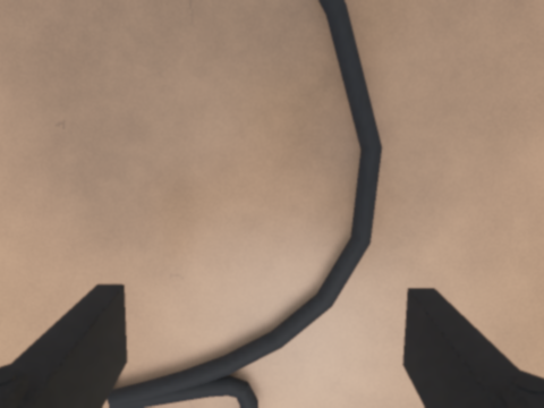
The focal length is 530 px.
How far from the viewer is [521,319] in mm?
180

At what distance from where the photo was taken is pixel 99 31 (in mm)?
164

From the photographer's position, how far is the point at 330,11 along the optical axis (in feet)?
0.514

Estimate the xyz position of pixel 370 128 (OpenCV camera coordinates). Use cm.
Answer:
(3.0, -2.3, 16.2)

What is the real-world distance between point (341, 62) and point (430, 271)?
74mm

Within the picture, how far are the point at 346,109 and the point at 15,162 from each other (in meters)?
0.108

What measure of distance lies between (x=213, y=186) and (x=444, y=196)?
0.247 ft

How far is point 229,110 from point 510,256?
10.4cm

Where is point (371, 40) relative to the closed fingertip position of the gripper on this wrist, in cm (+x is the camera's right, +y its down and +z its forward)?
(3.2, -8.1, 3.0)

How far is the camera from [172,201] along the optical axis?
17.3 cm

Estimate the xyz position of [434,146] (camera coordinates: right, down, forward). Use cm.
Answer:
(5.2, -1.8, 17.0)

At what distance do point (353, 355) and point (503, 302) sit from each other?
54 mm

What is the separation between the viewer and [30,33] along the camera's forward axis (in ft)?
0.537

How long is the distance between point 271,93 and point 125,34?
0.160 feet

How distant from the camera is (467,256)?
6.94 inches

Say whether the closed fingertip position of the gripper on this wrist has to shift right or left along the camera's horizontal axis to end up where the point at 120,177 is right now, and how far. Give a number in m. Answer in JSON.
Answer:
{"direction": "left", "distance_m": 0.048}

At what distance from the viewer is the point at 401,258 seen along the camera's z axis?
0.579 feet

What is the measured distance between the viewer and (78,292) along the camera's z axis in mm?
179

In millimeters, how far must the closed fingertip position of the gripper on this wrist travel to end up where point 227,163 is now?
59

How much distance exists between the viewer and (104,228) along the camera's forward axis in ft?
0.574

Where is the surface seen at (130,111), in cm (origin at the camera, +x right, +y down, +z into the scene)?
(-4.5, -2.9, 16.8)
